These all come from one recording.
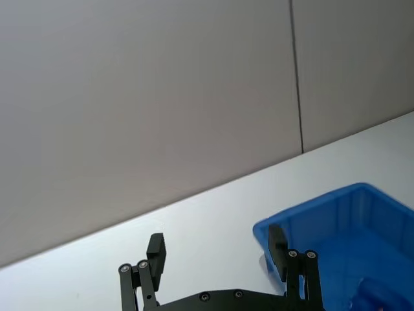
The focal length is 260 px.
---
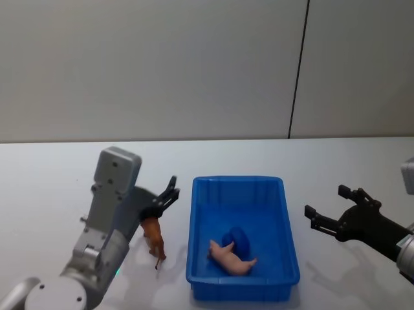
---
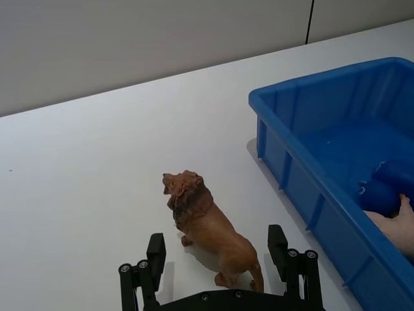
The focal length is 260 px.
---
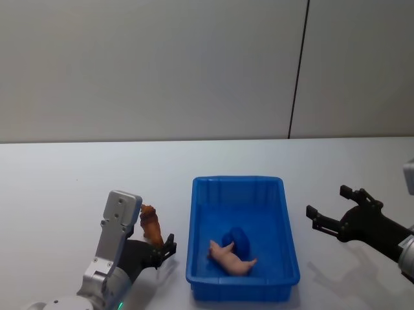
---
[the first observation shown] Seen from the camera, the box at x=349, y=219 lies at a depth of 36.4 cm.
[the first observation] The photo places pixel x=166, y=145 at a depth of 49.8 cm.
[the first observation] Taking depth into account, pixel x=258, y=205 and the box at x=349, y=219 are 15.0 cm apart.
